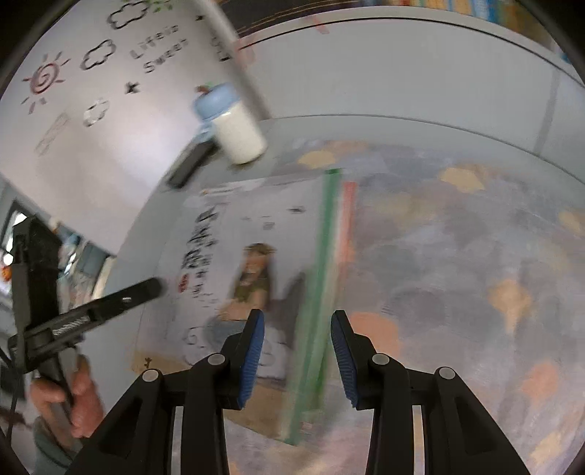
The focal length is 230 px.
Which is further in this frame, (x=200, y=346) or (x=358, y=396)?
(x=200, y=346)

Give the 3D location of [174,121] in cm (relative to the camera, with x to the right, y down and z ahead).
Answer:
(-77.8, -88.9, 110.7)

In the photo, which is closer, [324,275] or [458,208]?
[324,275]

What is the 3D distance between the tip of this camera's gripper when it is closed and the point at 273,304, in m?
0.04

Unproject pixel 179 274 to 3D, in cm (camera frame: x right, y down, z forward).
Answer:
(-11.6, 1.6, 20.7)

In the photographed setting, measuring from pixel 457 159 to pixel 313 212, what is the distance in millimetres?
210

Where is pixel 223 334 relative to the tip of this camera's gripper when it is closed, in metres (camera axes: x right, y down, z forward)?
(-0.057, 0.022, 0.034)

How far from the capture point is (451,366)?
0.13 meters

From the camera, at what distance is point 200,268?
201mm

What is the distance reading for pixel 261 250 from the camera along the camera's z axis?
0.606 ft

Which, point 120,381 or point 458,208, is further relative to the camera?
point 120,381

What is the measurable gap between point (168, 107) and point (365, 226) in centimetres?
151.6

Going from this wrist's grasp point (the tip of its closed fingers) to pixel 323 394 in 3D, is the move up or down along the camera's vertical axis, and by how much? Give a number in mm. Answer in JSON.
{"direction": "down", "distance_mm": 75}

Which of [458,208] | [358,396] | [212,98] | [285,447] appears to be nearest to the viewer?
[358,396]

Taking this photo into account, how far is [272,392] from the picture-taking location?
5.13 inches

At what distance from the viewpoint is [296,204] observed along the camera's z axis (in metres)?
0.19

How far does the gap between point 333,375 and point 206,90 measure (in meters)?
0.38

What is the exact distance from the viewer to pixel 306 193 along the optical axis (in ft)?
0.65

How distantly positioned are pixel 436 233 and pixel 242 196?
197 mm

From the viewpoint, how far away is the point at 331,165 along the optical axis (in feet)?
0.89

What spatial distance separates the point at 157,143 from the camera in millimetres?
1081

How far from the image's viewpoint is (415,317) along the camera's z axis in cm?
16.2

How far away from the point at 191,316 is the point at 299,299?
101mm

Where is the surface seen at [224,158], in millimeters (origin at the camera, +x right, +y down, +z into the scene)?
(-135, -193, 389)

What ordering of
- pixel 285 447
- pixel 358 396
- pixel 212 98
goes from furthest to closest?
pixel 212 98 → pixel 285 447 → pixel 358 396

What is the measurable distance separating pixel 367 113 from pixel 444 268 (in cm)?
28.0

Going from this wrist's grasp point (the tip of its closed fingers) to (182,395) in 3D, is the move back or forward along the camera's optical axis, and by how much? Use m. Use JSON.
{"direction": "back", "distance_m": 0.066}
